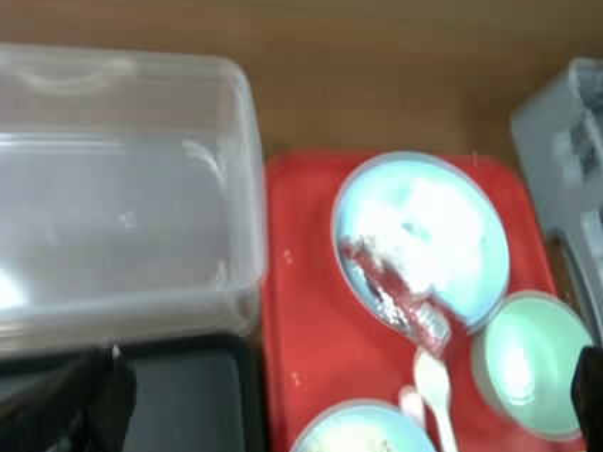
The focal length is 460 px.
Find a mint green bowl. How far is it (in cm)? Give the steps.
Pixel: (531, 341)
Opposite edges: (521, 425), (539, 292)
Size in the image = √((539 - 521)² + (425 - 292)²) = 134 px
Actual size ≈ 12.1 cm
Distance = focal length × actual size / size in the image = 460 × 12.1 / 134 = 41.5 cm
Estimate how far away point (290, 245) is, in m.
0.425
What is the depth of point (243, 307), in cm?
38.5
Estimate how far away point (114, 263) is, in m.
0.371
